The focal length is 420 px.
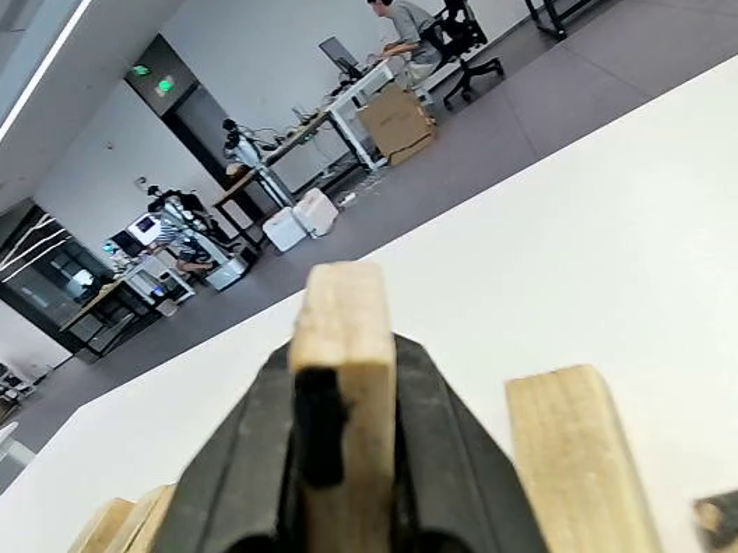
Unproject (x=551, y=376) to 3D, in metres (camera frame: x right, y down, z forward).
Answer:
(0.077, 0.042, 0.178)

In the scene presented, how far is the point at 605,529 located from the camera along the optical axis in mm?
122

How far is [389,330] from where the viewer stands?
0.216ft

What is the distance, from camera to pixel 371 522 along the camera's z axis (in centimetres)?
6.2

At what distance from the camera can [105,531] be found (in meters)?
0.273

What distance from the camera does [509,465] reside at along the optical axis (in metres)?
0.061

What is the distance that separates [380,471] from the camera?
0.061 meters

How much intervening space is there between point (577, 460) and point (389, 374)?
11.8cm

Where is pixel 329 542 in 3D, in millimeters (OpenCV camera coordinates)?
(-6, 40, 63)

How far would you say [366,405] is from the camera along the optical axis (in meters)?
0.060

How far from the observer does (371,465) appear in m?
0.061

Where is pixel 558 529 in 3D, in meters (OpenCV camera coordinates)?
(0.058, 0.078, 0.128)

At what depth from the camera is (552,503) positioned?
5.30 inches

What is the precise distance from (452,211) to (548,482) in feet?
0.971
